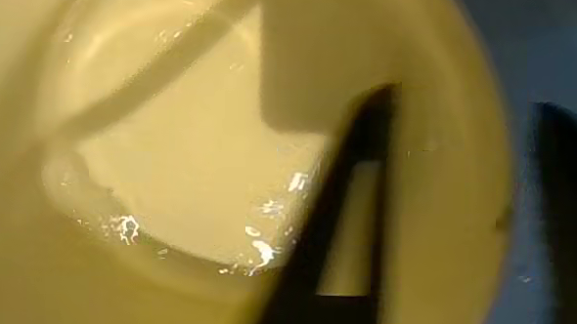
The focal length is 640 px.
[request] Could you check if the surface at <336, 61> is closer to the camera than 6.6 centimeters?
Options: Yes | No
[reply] No
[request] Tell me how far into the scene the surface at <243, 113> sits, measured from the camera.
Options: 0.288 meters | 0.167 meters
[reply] 0.167 meters
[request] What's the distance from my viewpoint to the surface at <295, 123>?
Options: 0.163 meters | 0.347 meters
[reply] 0.163 meters
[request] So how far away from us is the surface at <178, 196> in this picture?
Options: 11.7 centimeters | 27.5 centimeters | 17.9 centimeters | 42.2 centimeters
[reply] 17.9 centimeters
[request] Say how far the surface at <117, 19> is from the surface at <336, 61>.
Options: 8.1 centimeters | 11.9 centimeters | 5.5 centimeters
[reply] 5.5 centimeters
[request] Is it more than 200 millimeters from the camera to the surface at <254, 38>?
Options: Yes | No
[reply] No
